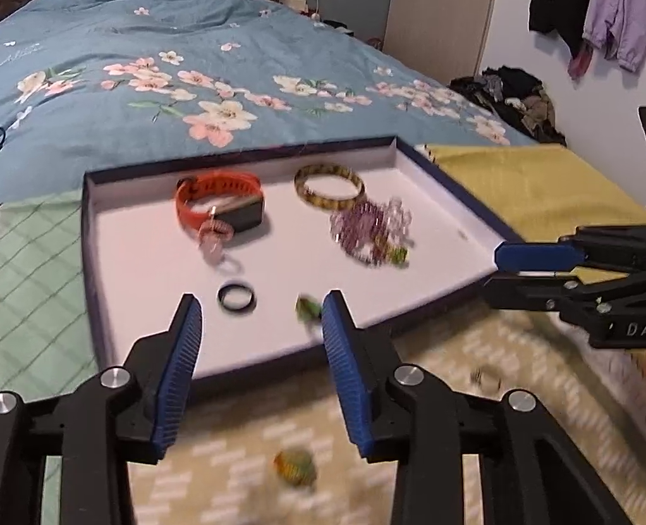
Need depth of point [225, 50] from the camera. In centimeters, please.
99.0 centimeters
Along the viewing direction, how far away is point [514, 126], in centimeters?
148.0 centimeters
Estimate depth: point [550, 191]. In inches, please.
16.9 inches
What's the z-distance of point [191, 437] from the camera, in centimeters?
16.7 centimeters
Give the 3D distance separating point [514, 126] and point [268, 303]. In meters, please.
1.630 meters
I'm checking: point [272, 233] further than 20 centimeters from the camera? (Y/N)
Y
